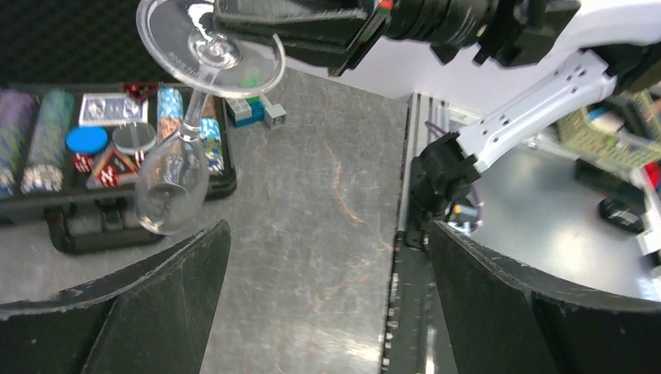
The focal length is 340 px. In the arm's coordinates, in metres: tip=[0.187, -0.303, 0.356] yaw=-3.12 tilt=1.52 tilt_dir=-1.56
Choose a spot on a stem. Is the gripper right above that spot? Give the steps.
Stem: at (189, 130)
Spot straight below the gripper: (293, 364)
Offset right in the picture ≈ -0.089 m
Offset up in the picture ≈ 0.089 m
Picture right, in the arm's axes = (cos(yaw), sin(yaw)) = (cos(-3.12), sin(-3.12)) = (-1.000, -0.022)
Picture up, in the arm's axes = (-sin(yaw), cos(yaw)) = (0.022, -1.000)
Move = offset right · picture right + offset up · picture up = -0.089 · (-1.000, -0.022) + 0.089 · (0.022, -1.000) = (0.091, -0.087) m
Target = tip + move = (0.187, -0.303) + (0.091, -0.087) = (0.278, -0.390) m
Distance to move = √(0.091² + (-0.087)²) = 0.126 m
Lined up (within 0.02 m)? 0.126 ≥ 0.02, so no
